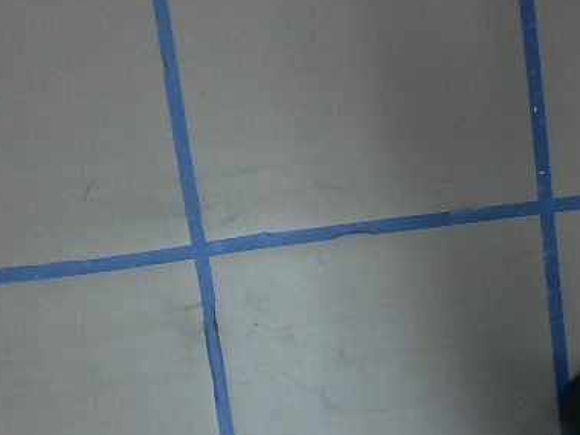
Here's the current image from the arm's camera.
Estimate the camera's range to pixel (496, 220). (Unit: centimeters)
It's about 47.6 centimeters away.

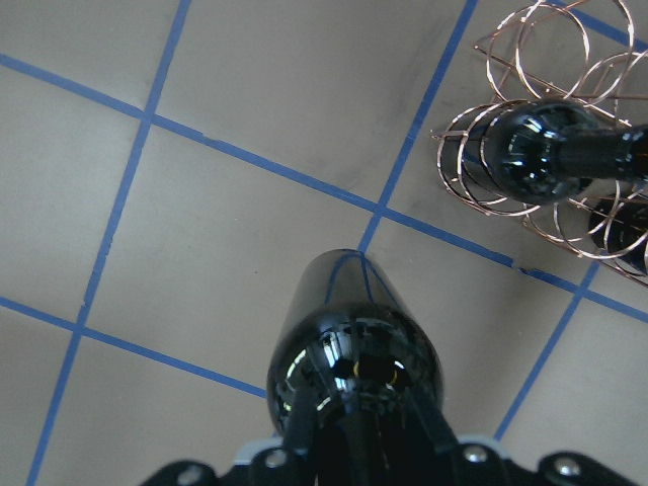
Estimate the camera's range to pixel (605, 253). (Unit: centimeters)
It's about 48.3 centimeters away.

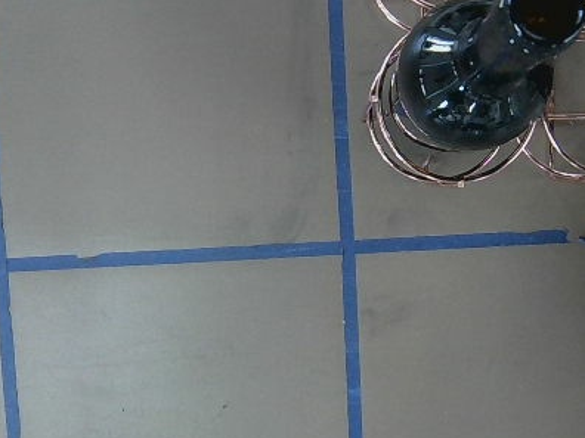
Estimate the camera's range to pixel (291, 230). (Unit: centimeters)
It's about 47.8 centimeters away.

